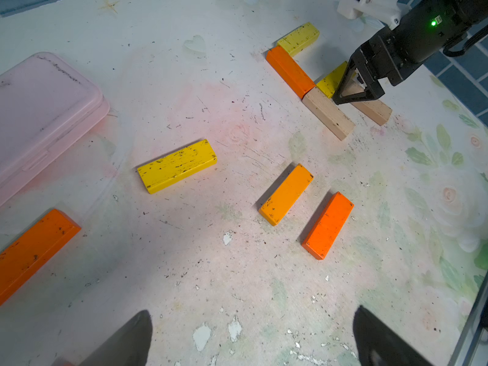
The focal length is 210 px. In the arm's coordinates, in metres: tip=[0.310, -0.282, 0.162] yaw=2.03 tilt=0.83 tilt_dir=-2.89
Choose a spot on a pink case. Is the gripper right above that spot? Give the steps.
Pink case: at (32, 112)
Spot straight below the gripper: (224, 287)
Gap right in the picture ≈ -0.207 m
Gap up in the picture ≈ 0.163 m
Picture right, in the arm's axes = (cos(yaw), sin(yaw)) = (cos(2.03), sin(2.03)) = (-0.443, 0.896)
Picture up, in the arm's axes = (-sin(yaw), cos(yaw)) = (-0.896, -0.443)
Move = gap right × picture right + gap up × picture up = -0.207 × (-0.443, 0.896) + 0.163 × (-0.896, -0.443) = (-0.054, -0.258) m
Goal = tip + move = (0.310, -0.282) + (-0.054, -0.258) = (0.256, -0.540) m
Length of the move = √((-0.054)² + (-0.258)²) = 0.264 m
Lined up (within 0.02 m)? 0.264 ≥ 0.02, so no
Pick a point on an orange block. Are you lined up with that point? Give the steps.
Orange block: at (318, 242)
Spot straight below the gripper: (224, 287)
Gap right in the picture ≈ 0.114 m
Gap up in the picture ≈ 0.047 m
Picture right, in the arm's axes = (cos(yaw), sin(yaw)) = (cos(2.03), sin(2.03)) = (-0.443, 0.896)
Picture up, in the arm's axes = (-sin(yaw), cos(yaw)) = (-0.896, -0.443)
Move = gap right × picture right + gap up × picture up = 0.114 × (-0.443, 0.896) + 0.047 × (-0.896, -0.443) = (-0.093, 0.081) m
Goal = tip + move = (0.310, -0.282) + (-0.093, 0.081) = (0.217, -0.201) m
Length of the move = √((-0.093)² + 0.081²) = 0.123 m
Lined up (within 0.02 m)? 0.123 ≥ 0.02, so no
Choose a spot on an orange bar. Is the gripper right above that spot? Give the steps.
Orange bar: at (280, 60)
Spot straight below the gripper: (224, 287)
Gap right in the picture ≈ 0.072 m
Gap up in the picture ≈ 0.307 m
Picture right, in the arm's axes = (cos(yaw), sin(yaw)) = (cos(2.03), sin(2.03)) = (-0.443, 0.896)
Picture up, in the arm's axes = (-sin(yaw), cos(yaw)) = (-0.896, -0.443)
Move = gap right × picture right + gap up × picture up = 0.072 × (-0.443, 0.896) + 0.307 × (-0.896, -0.443) = (-0.307, -0.071) m
Goal = tip + move = (0.310, -0.282) + (-0.307, -0.071) = (0.003, -0.353) m
Length of the move = √((-0.307)² + (-0.071)²) = 0.315 m
Lined up (within 0.02 m)? 0.315 ≥ 0.02, so no
